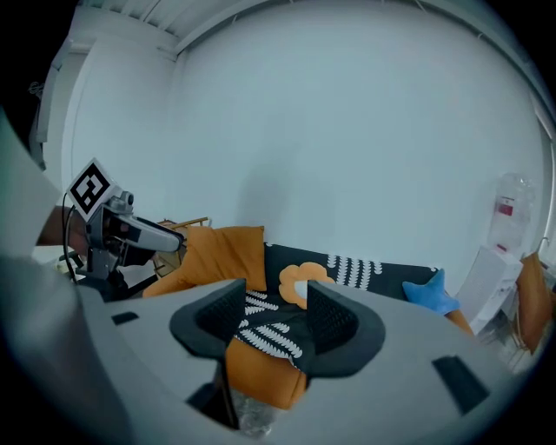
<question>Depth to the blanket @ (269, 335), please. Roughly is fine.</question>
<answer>~0.47 m.</answer>
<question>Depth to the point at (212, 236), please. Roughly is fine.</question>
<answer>~0.74 m.</answer>
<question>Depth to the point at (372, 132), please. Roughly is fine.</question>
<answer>~0.50 m.</answer>
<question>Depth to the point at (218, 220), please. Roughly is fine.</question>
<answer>~0.98 m.</answer>
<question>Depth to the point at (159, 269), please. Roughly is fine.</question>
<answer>~1.09 m.</answer>
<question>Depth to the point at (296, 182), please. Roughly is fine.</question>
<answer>~0.71 m.</answer>
